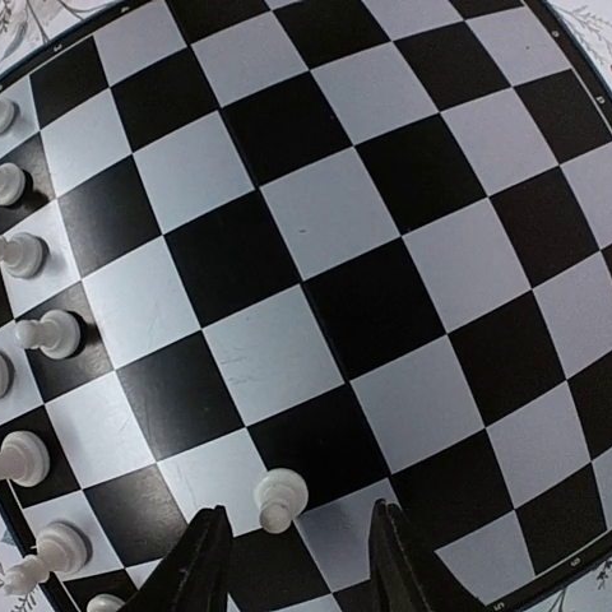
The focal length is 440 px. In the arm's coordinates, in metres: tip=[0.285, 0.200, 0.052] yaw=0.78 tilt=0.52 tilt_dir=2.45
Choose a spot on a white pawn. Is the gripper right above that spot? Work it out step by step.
White pawn: at (282, 494)
Going straight down, the gripper lands at: (301, 494)
Offset right in the image: about -0.006 m
Offset up in the image: about 0.000 m
Image right, in the arm's axes = (cos(yaw), sin(yaw)) = (cos(0.78), sin(0.78)) = (0.711, 0.703)
Image up, in the arm's axes = (-sin(yaw), cos(yaw)) = (-0.703, 0.711)
Move = offset right * image right + offset up * image up = -0.006 * (0.711, 0.703) + 0.000 * (-0.703, 0.711) = (-0.004, -0.004) m
Goal = tip + move = (0.285, 0.200) + (-0.004, -0.004) = (0.281, 0.196) m
Distance to move = sqrt((-0.004)^2 + (-0.004)^2) = 0.006 m
Lined up (within 0.02 m)? 0.006 < 0.02, so yes
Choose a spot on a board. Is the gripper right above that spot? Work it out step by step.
Board: at (367, 251)
Going straight down, the gripper lands at: (301, 494)
Offset right in the image: about 0.021 m
Offset up in the image: about 0.068 m
Image right, in the arm's axes = (cos(yaw), sin(yaw)) = (cos(0.78), sin(0.78)) = (0.711, 0.703)
Image up, in the arm's axes = (-sin(yaw), cos(yaw)) = (-0.703, 0.711)
Move = offset right * image right + offset up * image up = 0.021 * (0.711, 0.703) + 0.068 * (-0.703, 0.711) = (-0.033, 0.063) m
Goal = tip + move = (0.285, 0.200) + (-0.033, 0.063) = (0.252, 0.263) m
Distance to move = sqrt((-0.033)^2 + 0.063^2) = 0.071 m
Lined up (within 0.02 m)? 0.071 >= 0.02, so no
